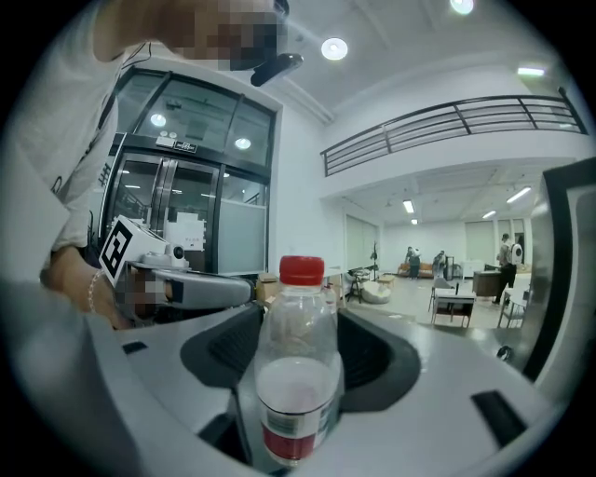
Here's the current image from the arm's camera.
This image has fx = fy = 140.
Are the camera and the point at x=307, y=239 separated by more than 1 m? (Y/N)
Y
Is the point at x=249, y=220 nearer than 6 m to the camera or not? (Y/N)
Y
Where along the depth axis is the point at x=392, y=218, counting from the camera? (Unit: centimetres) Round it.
Close to 579 cm.
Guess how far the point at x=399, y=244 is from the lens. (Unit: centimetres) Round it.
Looks like 629 cm.
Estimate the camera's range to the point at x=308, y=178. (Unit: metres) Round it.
The point at x=308, y=178 sits about 3.09 m away.
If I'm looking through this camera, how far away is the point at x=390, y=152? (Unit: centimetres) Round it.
217 cm.
